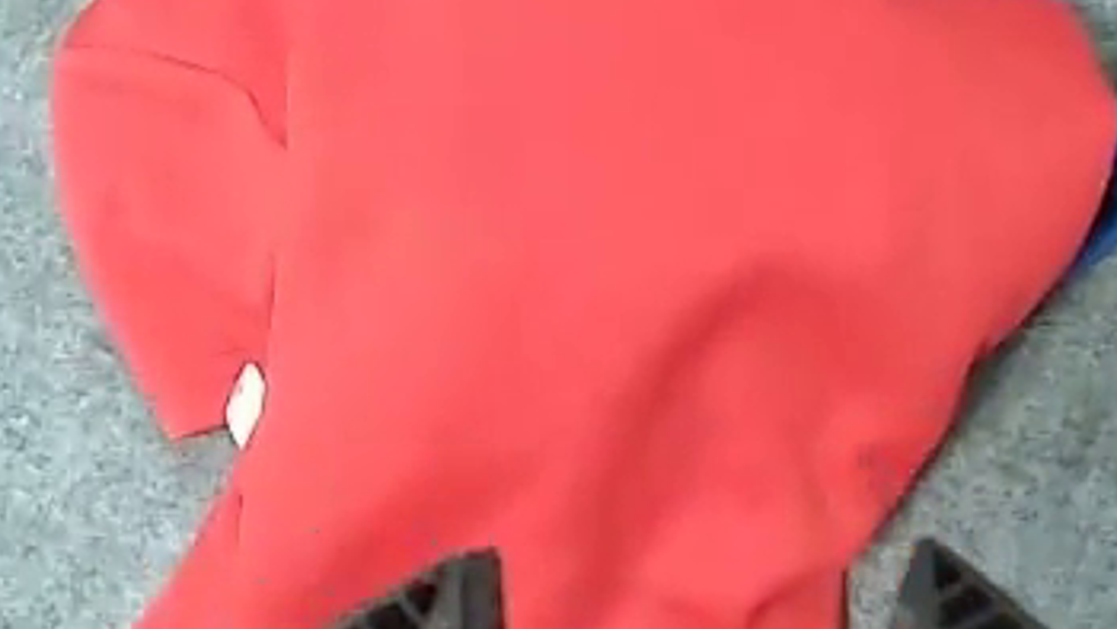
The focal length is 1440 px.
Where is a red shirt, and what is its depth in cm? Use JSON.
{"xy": [595, 279], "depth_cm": 26.1}
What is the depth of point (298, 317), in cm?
27.4
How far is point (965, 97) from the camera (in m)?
0.260
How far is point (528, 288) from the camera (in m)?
0.262
